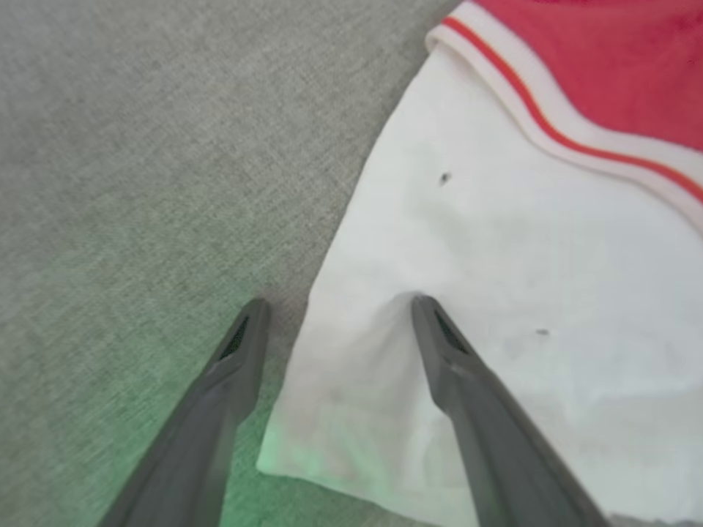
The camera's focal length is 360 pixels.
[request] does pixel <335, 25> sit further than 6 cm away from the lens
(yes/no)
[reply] Yes
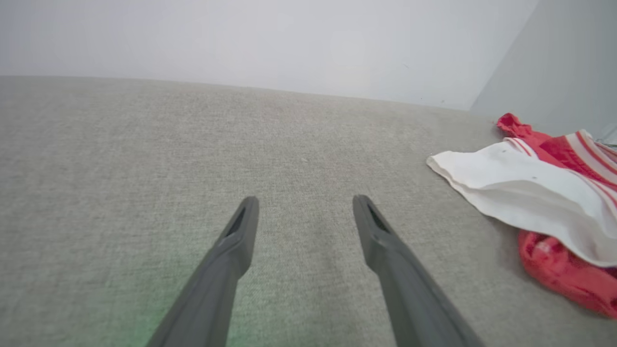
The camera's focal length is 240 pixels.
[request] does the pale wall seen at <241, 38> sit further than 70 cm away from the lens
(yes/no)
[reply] No
